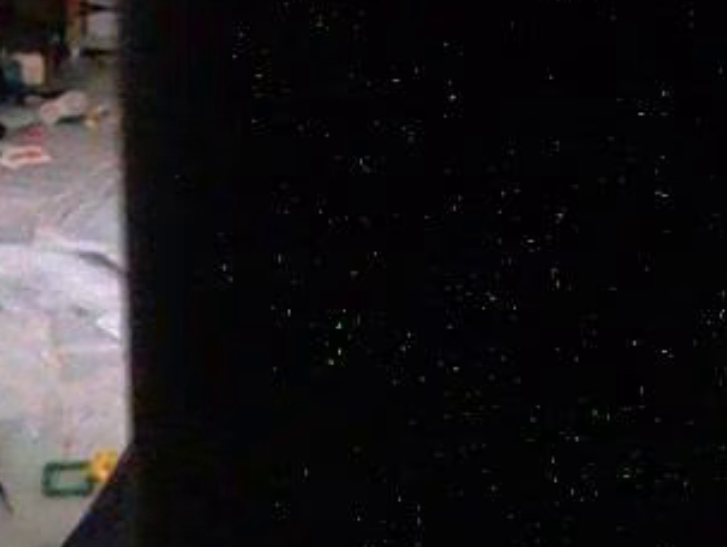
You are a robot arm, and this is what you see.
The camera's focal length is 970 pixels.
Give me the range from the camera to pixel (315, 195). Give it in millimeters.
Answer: Pixel (315, 195) sits about 60 millimeters away.
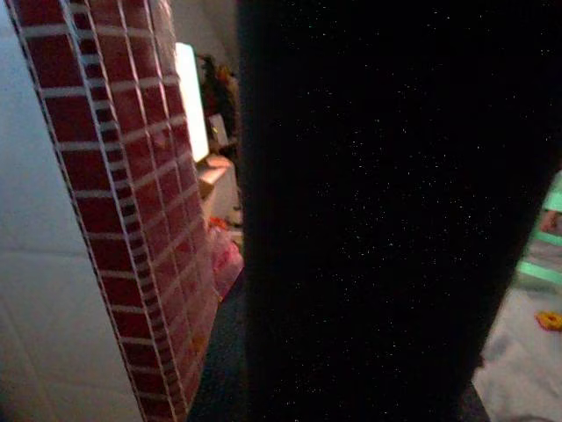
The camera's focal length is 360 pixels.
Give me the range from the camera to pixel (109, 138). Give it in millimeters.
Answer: Pixel (109, 138) sits about 303 millimeters away.
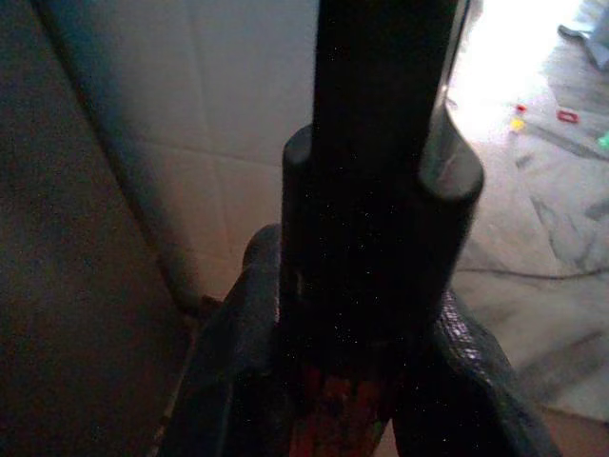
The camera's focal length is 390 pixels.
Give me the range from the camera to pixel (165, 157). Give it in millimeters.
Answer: Pixel (165, 157) sits about 520 millimeters away.
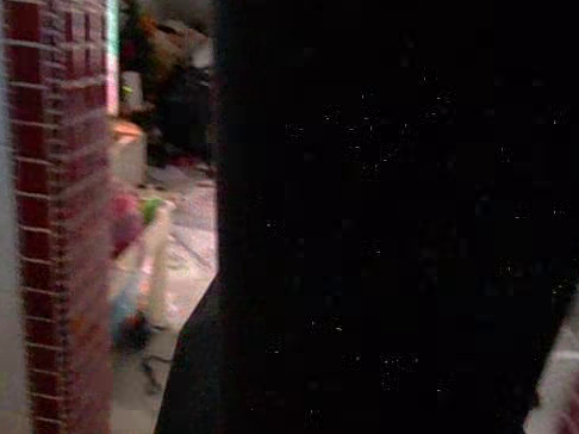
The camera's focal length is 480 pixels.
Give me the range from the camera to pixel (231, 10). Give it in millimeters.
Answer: Pixel (231, 10) sits about 56 millimeters away.
